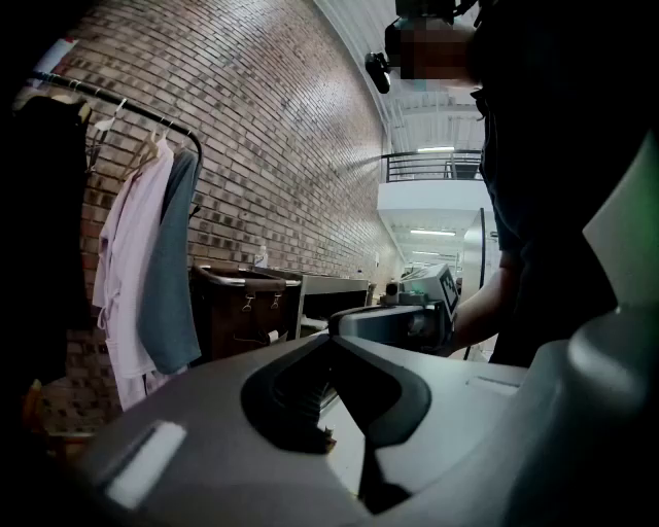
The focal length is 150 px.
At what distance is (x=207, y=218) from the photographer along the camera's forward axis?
63.8 cm

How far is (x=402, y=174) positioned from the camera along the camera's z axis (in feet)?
9.502

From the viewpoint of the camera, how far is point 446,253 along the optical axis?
4.244m

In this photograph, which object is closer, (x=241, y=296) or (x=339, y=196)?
(x=241, y=296)

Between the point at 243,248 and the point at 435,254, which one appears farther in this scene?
the point at 435,254

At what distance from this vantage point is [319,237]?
1457mm

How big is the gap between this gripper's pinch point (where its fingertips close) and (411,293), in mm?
140

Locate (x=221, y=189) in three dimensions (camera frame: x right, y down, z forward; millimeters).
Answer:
(-552, -376, 673)

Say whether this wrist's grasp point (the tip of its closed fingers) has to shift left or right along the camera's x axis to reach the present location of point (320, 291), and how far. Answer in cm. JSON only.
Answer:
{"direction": "left", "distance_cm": 4.2}

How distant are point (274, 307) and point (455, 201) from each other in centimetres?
318.3

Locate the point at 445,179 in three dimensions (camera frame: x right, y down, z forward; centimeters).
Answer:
(216.1, -152.9, 227.6)

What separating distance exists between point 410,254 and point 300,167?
5023mm

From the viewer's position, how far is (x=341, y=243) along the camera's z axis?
1.842m

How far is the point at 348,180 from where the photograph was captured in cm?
183.8

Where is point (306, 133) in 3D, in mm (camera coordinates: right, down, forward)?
(-190, -1116, 1112)

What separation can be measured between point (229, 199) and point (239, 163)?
0.224m

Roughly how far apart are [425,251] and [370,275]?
2.998 meters

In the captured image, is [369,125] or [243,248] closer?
[243,248]

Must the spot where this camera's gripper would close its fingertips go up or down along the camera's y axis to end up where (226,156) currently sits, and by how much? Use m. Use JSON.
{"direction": "up", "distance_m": 0.616}

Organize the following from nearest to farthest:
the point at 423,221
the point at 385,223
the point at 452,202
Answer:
the point at 452,202, the point at 423,221, the point at 385,223

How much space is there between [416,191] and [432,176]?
2.215 feet

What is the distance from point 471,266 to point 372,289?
111.9 cm

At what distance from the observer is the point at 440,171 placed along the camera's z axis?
98.34 inches

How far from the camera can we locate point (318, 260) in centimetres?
148.9

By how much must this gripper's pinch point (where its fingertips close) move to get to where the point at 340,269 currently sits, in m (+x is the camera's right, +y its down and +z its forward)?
(0.139, 0.034, 1.790)

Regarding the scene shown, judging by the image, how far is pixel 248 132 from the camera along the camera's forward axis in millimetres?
713

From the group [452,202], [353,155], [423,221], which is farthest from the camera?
[423,221]
